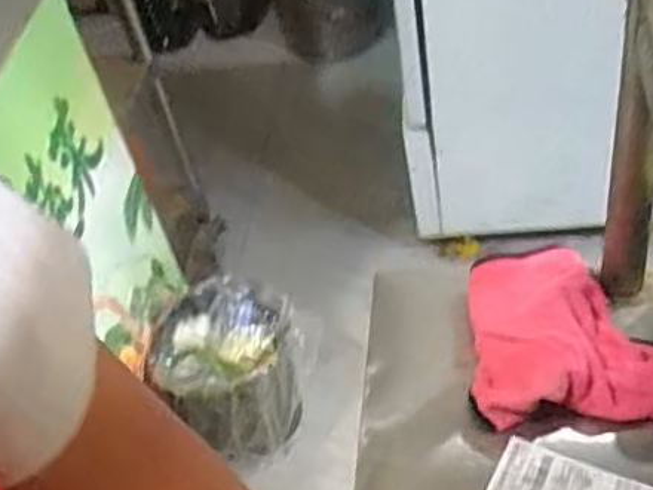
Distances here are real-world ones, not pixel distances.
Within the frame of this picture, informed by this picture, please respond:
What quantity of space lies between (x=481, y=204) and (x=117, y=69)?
0.840 metres

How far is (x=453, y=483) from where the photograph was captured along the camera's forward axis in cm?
61.2

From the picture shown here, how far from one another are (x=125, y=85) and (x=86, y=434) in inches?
47.32

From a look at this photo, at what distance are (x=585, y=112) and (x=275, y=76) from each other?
0.781 metres

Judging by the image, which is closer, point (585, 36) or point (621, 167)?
point (621, 167)

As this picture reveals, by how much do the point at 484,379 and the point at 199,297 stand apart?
0.880 metres

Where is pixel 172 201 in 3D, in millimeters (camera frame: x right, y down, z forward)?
(-320, -90, 1856)

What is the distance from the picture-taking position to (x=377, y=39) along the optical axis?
2.056 metres

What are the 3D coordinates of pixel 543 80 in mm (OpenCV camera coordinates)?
(423, -317, 1632)

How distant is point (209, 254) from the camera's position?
1905 mm

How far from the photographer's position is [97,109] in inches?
50.22

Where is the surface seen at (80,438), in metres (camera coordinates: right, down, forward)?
(-0.098, 0.078, 0.352)

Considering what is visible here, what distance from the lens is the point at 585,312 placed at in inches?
26.49

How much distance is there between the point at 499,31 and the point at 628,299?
98.7 cm

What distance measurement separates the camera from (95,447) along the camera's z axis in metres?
0.351

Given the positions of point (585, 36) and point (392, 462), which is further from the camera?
point (585, 36)

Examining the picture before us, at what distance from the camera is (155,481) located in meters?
0.351

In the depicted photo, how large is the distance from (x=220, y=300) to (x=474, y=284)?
2.568 feet

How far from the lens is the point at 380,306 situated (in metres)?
0.761

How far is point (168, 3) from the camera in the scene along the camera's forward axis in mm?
2162
